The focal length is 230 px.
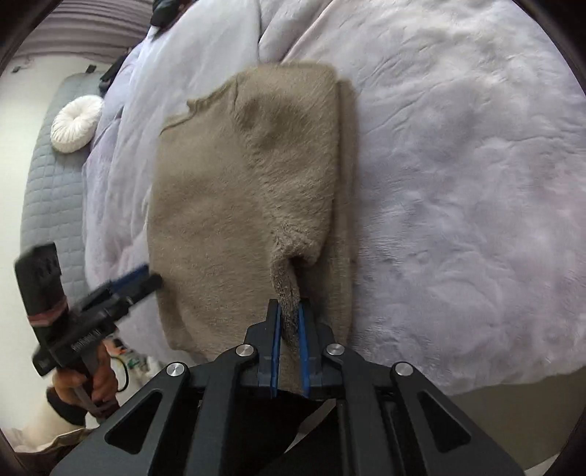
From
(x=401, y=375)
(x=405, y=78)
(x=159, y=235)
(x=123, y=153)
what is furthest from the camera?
(x=123, y=153)

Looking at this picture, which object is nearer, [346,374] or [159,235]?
[346,374]

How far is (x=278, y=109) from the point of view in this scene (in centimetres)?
12.0

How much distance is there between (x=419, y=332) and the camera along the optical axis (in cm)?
10.3

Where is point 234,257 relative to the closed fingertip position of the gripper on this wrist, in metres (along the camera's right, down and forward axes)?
(-0.033, -0.032, 0.004)

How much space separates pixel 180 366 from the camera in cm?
6.4

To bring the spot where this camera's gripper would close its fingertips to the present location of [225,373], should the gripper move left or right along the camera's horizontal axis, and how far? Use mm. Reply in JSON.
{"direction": "left", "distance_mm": 22}

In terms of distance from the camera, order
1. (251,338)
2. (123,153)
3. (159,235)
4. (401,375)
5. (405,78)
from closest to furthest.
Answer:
(401,375) < (251,338) < (405,78) < (159,235) < (123,153)

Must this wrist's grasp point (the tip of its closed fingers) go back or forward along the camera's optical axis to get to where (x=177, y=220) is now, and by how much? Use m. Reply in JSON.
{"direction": "forward", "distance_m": 0.031}

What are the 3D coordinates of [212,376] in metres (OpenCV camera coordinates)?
(-0.024, 0.042, 0.062)

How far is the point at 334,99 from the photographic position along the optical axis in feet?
0.349

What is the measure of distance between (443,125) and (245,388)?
164mm

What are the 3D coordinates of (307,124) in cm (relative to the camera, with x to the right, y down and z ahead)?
(1.1, -6.8, 11.0)

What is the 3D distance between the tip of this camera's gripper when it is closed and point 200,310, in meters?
0.063

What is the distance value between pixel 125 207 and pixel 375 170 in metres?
0.438

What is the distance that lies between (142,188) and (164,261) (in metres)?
0.225

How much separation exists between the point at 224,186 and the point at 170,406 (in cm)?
13.1

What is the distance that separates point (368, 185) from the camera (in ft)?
0.403

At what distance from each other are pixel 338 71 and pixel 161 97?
317 millimetres

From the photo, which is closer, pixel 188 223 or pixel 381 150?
pixel 381 150

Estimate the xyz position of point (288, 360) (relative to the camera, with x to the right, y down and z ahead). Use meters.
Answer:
(0.000, 0.060, 0.112)

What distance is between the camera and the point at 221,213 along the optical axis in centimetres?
14.3

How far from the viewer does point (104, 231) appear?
1.482 ft

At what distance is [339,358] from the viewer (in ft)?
0.233

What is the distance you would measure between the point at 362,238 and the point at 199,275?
0.354 ft

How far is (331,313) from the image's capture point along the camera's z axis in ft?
0.382
